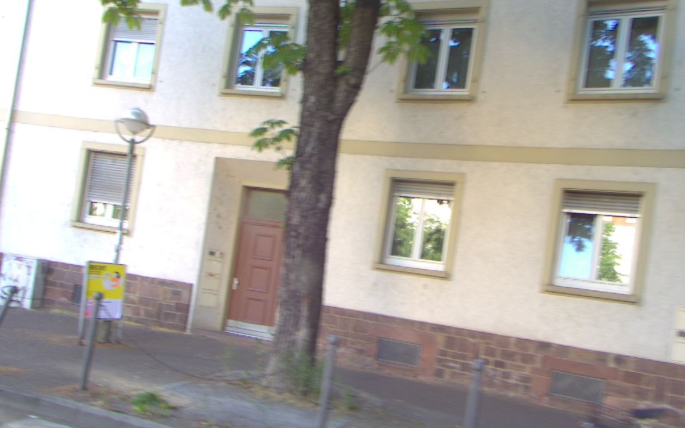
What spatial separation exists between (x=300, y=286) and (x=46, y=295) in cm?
800

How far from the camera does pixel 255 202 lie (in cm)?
1282

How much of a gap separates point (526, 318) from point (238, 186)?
6.46 meters

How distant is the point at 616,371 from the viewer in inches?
326

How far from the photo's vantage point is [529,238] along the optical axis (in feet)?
30.7

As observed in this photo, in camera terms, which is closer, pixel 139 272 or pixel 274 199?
pixel 139 272

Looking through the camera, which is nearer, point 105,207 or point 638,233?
point 638,233

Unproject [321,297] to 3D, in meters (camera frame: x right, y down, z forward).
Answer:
(-0.26, 0.99, 7.07)

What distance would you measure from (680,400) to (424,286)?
14.0 feet

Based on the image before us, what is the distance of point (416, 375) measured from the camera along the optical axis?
9.66 m

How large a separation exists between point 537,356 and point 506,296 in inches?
41.8

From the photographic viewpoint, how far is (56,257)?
12.6 m

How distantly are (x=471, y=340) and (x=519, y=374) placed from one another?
3.10ft

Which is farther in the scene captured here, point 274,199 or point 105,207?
point 274,199

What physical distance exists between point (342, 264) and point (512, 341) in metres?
3.37

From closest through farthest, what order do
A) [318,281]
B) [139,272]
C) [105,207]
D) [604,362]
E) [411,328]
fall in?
1. [318,281]
2. [604,362]
3. [411,328]
4. [139,272]
5. [105,207]

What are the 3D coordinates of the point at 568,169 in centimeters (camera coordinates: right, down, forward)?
(367, -70, 928)

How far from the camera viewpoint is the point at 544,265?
9.15 meters

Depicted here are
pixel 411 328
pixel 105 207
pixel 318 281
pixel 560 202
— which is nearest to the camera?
pixel 318 281

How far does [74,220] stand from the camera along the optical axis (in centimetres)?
1262

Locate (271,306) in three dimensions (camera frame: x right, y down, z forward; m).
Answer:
(-1.48, 1.85, 11.86)

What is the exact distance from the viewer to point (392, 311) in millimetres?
10117

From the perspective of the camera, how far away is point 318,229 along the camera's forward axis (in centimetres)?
703
